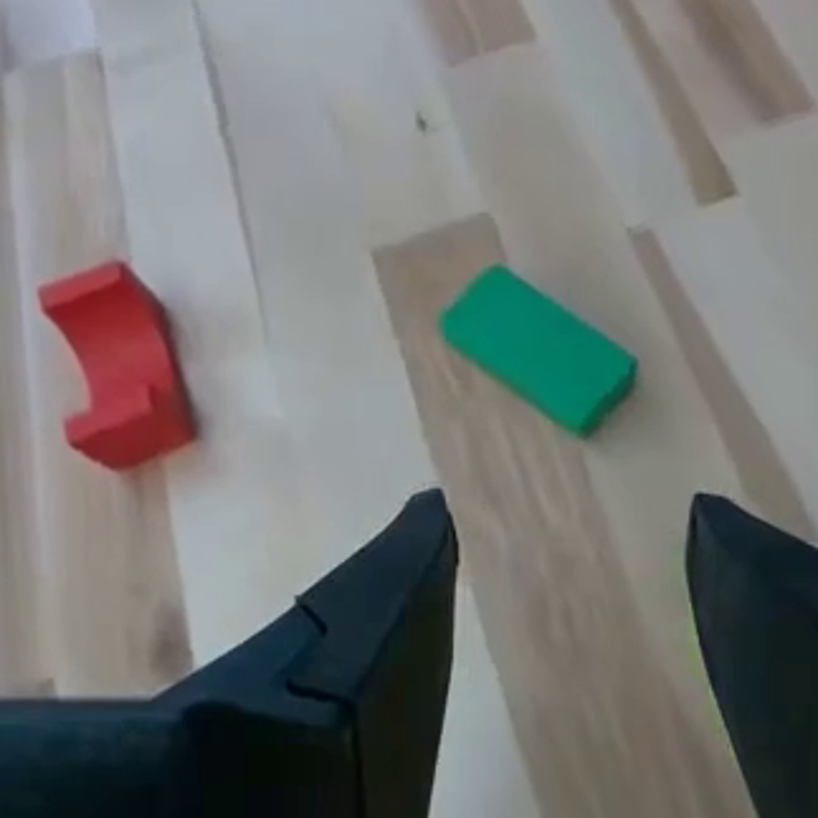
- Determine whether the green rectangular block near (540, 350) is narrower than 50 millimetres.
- Yes
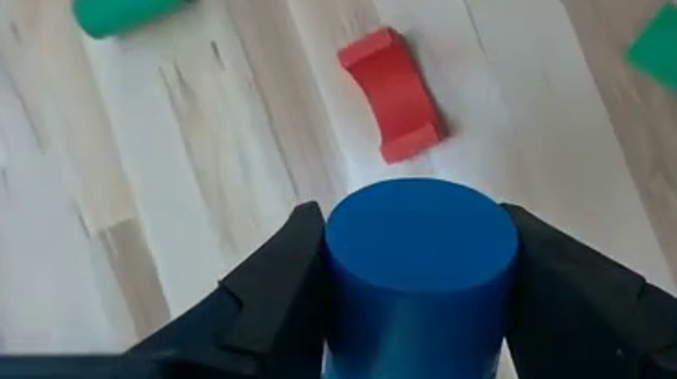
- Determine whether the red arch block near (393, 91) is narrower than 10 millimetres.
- No
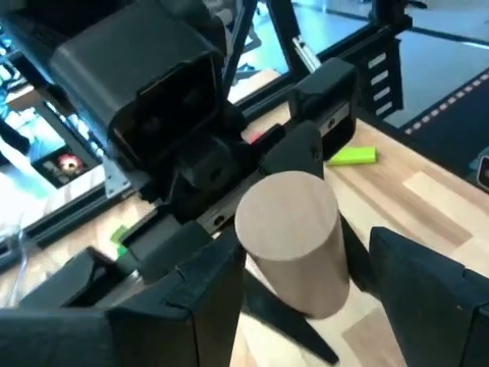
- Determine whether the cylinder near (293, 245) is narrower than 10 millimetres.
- No
